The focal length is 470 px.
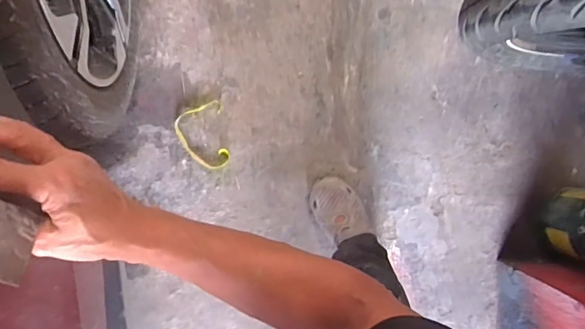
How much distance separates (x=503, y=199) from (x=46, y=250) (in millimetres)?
1120

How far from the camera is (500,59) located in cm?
102.0

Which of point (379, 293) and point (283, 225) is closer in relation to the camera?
point (379, 293)

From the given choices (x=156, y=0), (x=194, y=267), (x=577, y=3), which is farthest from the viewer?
(x=156, y=0)

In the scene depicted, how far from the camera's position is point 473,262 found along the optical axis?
4.006ft

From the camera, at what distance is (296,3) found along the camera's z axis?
1.15 metres

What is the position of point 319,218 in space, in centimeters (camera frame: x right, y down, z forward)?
(6.4, 13.1, 114.9)

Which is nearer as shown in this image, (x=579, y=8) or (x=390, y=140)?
(x=579, y=8)

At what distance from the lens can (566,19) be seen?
2.185 feet

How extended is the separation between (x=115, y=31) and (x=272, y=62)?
1.253 feet

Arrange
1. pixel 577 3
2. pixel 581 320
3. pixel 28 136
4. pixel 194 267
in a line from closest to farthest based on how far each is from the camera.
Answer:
pixel 28 136 < pixel 194 267 < pixel 577 3 < pixel 581 320

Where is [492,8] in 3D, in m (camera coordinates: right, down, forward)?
(0.320, -0.250, 0.759)

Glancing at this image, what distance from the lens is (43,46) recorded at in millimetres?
578

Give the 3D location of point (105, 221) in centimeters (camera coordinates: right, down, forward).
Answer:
(-14.5, 4.4, 36.8)

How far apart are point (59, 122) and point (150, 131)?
0.48 meters

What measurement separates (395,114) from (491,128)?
249mm

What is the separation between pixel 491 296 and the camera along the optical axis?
1.21 metres

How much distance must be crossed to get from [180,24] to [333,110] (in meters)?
0.42

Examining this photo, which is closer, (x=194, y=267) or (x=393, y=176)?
(x=194, y=267)

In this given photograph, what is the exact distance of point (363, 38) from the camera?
116.1 centimetres

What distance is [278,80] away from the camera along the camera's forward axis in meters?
1.17

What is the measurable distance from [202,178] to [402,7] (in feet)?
2.07
